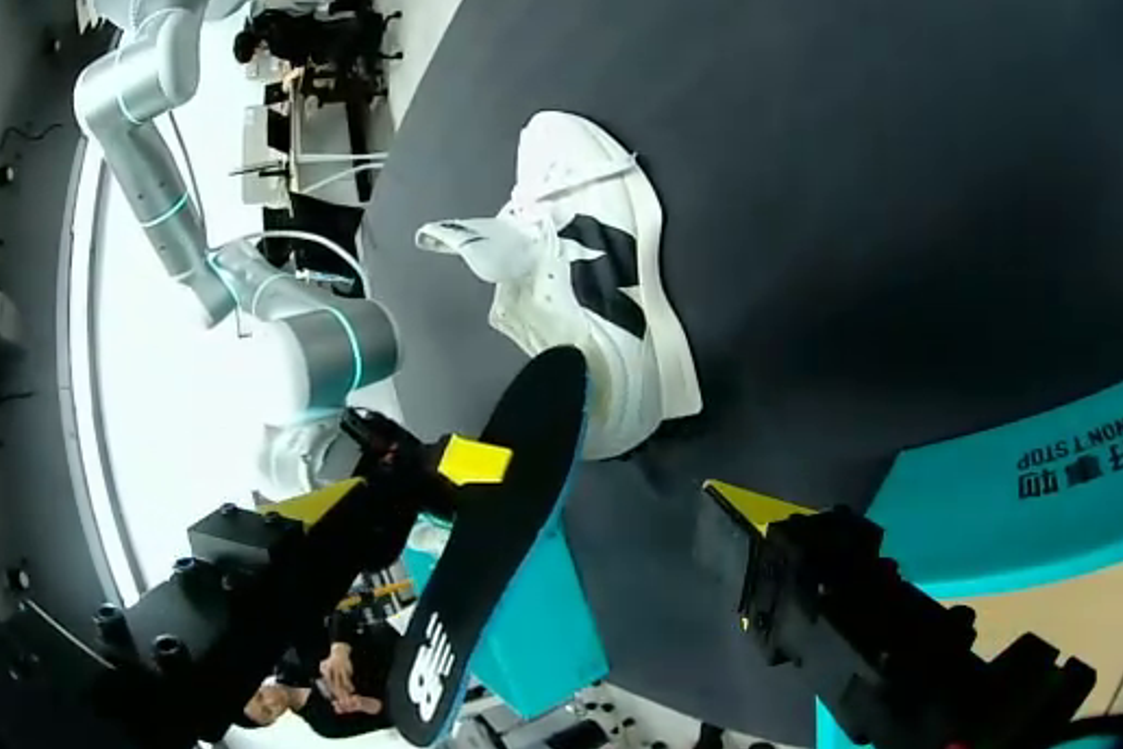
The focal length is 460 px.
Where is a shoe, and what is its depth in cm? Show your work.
Pixel: (571, 251)
Edge pixels: (516, 188), (692, 412)
Size in the image = √((692 − 516)² + (412 − 188)²) = 285 px
Real size ≈ 21.7 cm
Distance from the camera = focal length × real size ÷ size in the image = 460 × 21.7 ÷ 285 = 35.0 cm
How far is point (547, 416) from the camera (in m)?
0.254
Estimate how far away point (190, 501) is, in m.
2.253
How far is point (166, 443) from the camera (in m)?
2.280
